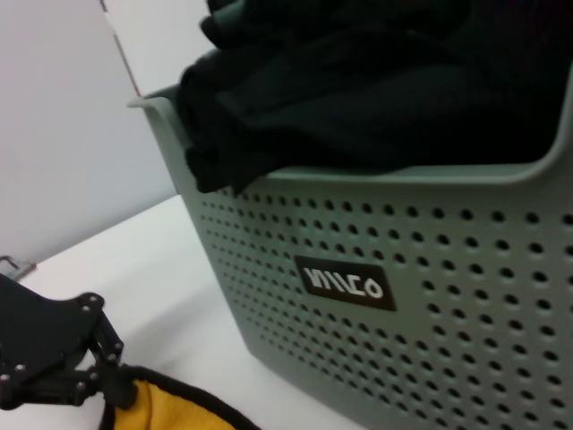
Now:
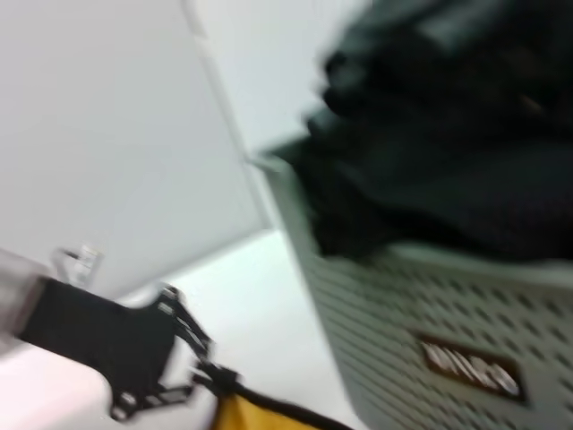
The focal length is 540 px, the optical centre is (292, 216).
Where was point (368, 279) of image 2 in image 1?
[251, 211]
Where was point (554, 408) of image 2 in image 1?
[417, 310]
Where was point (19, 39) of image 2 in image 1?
out of view
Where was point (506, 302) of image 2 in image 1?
[373, 213]
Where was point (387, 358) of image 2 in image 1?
[273, 290]
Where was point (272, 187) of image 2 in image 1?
[152, 127]
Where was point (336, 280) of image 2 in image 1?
[221, 218]
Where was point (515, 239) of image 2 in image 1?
[375, 148]
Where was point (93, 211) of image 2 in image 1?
out of view
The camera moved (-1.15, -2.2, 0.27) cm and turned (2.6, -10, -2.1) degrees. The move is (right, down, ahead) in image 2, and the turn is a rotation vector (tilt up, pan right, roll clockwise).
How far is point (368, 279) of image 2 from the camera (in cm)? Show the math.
Match in image 1: (251, 211)
Lens distortion: small
Corrected for the turn = (251, 211) rotated by (-2.6, 10, 2.1) degrees = (345, 236)
Disparity in y = 236 − 279 = -43 px
Pixels from centre = 236 − 216 = 20 px
Depth = (focal length × move down − pixels from centre × move ahead) ÷ disparity = (540 × (-2.2) − 20 × 0.27) ÷ (-43) = (-1188 − 5.4) ÷ (-43) = -1193.4 ÷ (-43) = 27.8 cm
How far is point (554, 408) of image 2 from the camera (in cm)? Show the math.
Match in image 1: (417, 310)
Lens distortion: small
Corrected for the turn = (417, 310) rotated by (-2.6, 10, 2.1) degrees = (519, 348)
Disparity in y = 348 − 408 = -60 px
Pixels from centre = 348 − 216 = 132 px
Depth = (focal length × move down − pixels from centre × move ahead) ÷ disparity = (540 × (-2.2) − 132 × 0.27) ÷ (-60) = (-1188 − 35.64) ÷ (-60) = -1223.64 ÷ (-60) = 20.4 cm
